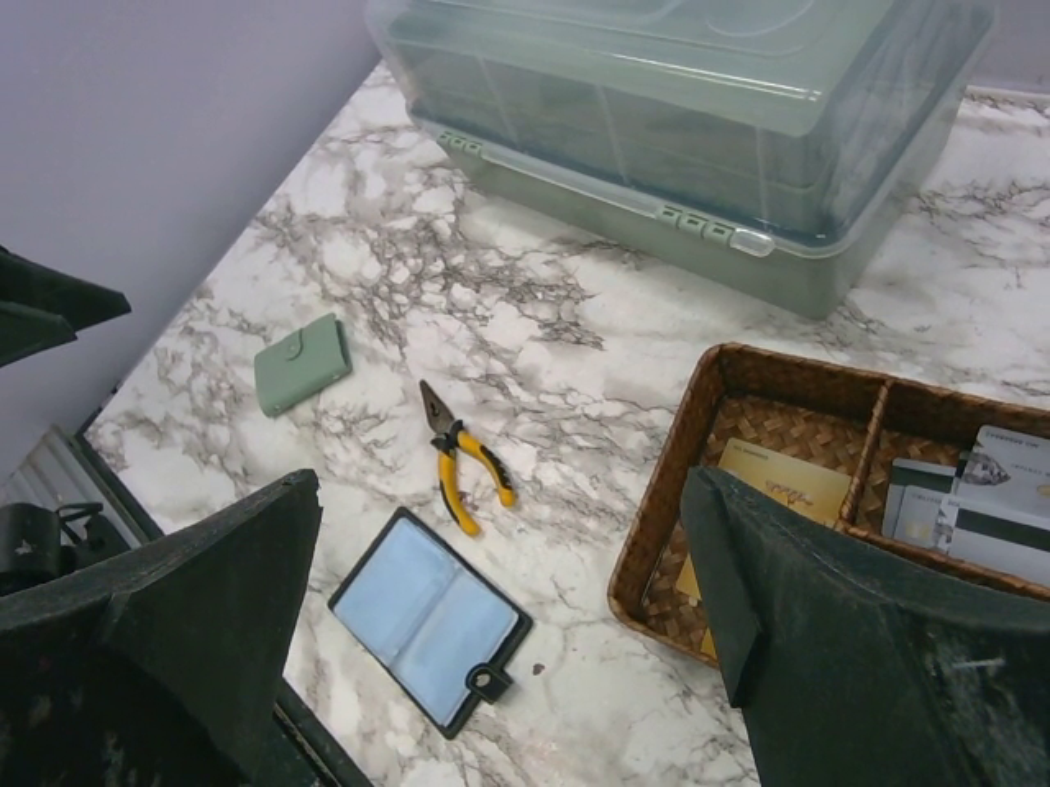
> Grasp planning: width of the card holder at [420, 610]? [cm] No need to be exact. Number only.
10
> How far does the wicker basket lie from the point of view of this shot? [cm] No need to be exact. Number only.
44
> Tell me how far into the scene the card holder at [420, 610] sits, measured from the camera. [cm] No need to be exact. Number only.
50
